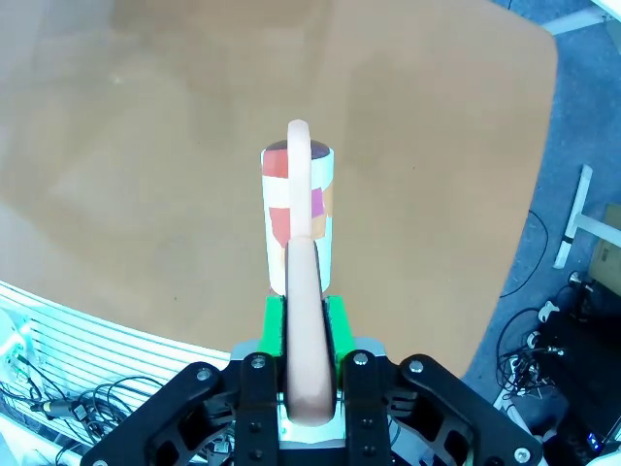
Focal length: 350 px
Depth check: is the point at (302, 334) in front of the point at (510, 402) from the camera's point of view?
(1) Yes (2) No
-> (1)
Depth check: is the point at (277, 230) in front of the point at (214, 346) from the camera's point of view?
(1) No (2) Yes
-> (2)
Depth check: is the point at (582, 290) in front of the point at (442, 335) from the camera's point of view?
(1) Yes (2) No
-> (2)
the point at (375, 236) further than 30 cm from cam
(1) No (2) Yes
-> (2)
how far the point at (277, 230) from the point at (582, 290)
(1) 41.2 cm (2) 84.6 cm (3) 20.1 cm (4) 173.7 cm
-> (4)
